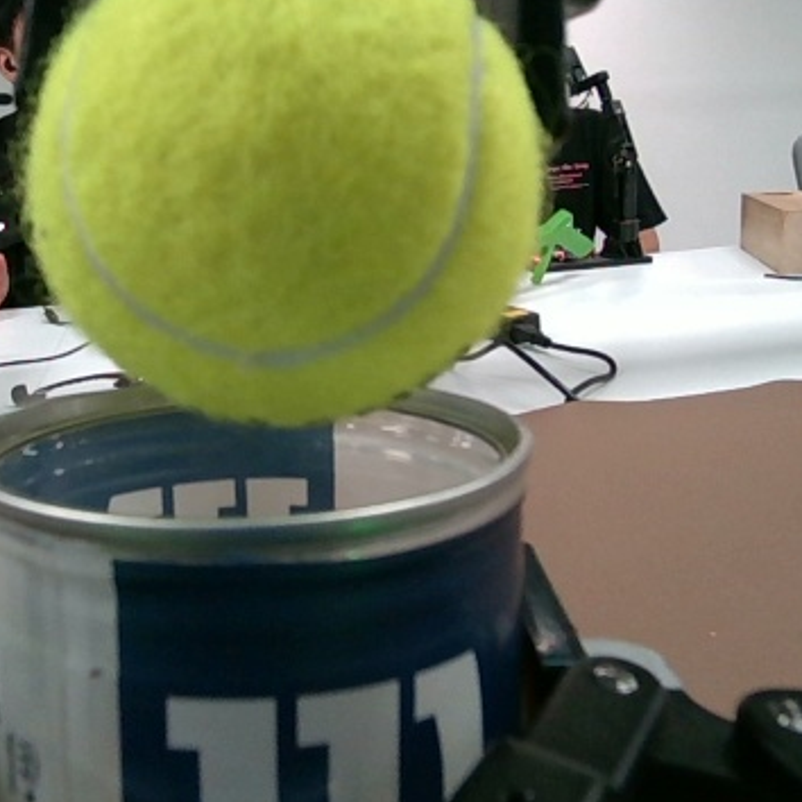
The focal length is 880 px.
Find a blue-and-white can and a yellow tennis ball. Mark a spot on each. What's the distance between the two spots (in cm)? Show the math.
Blue-and-white can: pixel (252, 635), depth: about 9.5 cm
Yellow tennis ball: pixel (284, 168), depth: about 8.2 cm
Gap across the image: about 4.9 cm
Depth gap = 9.5 - 8.2 = 1.3 cm
Total distance = sqrt(gap across the image^2 + depth gap^2) = sqrt(4.9^2 + 1.3^2) = 5.1 cm
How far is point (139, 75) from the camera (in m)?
0.083
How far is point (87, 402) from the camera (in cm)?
14.5
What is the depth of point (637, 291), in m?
1.173
